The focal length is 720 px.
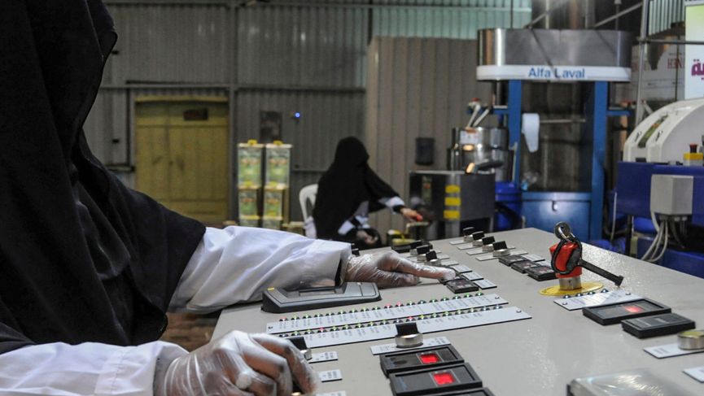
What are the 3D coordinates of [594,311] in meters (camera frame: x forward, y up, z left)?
(1.22, -0.19, -0.40)

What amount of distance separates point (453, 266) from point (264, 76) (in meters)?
8.52

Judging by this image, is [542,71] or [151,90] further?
[151,90]

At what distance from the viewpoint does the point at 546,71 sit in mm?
4988

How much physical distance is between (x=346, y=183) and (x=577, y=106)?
6.04ft

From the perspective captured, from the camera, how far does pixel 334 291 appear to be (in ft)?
5.38

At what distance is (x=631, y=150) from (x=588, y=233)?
1745 mm

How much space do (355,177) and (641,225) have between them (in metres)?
3.14

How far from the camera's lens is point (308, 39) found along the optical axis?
32.8 ft

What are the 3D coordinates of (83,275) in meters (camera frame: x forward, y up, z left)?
(1.19, -0.13, 0.45)

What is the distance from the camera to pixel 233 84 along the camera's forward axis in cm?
995

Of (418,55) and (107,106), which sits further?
(107,106)

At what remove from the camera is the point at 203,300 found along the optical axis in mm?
1683

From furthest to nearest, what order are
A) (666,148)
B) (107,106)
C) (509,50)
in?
(107,106)
(509,50)
(666,148)

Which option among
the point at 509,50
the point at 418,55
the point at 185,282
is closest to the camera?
the point at 185,282

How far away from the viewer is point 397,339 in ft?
3.90

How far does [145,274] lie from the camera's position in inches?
62.1

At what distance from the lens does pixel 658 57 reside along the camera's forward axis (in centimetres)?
689

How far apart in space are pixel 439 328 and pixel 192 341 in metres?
3.99

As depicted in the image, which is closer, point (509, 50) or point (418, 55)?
point (509, 50)

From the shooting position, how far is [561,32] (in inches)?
195

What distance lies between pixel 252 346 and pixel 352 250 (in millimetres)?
983

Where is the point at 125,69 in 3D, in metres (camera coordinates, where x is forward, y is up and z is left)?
(10.00, 1.80, 3.17)
